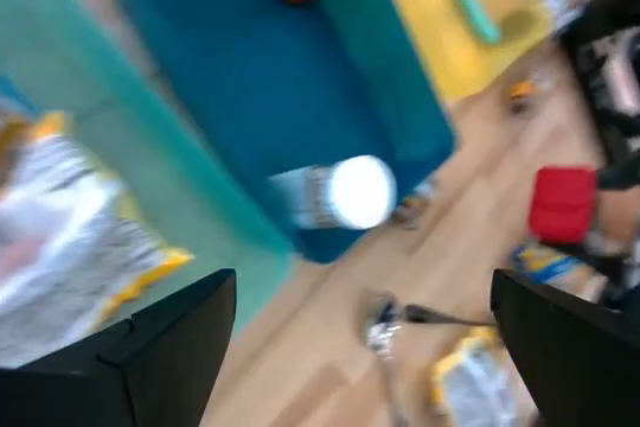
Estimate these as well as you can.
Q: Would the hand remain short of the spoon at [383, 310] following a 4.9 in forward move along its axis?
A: Yes.
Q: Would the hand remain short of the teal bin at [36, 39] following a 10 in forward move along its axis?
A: No.
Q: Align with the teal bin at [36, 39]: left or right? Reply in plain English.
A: For alignment with the teal bin at [36, 39], the direction of travel is left.
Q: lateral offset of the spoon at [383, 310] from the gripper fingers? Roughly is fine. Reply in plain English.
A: The left/right gap between the gripper fingers and the spoon at [383, 310] measures 4 cm to the right.
